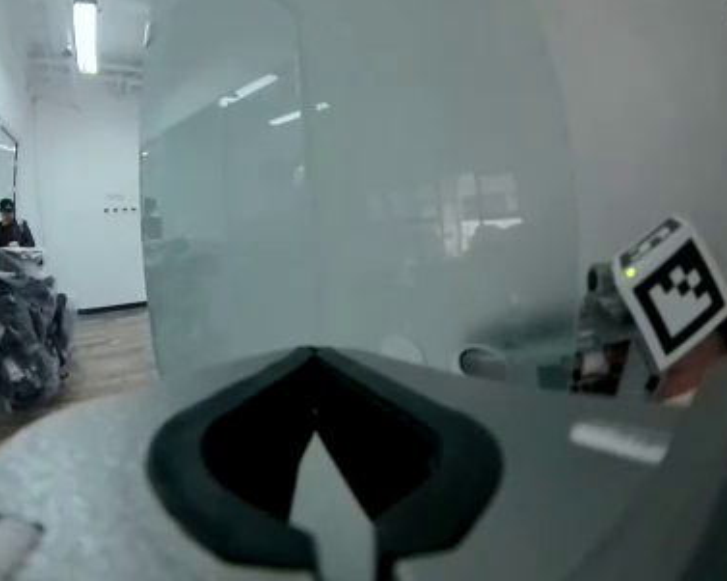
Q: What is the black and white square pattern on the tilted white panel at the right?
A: a fiducial marker
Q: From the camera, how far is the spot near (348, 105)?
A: 257 mm
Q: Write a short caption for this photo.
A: Gripper view in a white-walled room
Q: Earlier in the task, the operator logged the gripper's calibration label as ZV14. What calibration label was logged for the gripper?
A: The gripper's calibration label was logged as ZV14.
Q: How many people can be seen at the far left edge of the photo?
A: one
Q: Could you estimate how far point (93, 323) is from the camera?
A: 2499 mm
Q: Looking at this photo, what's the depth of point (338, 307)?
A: 335 mm
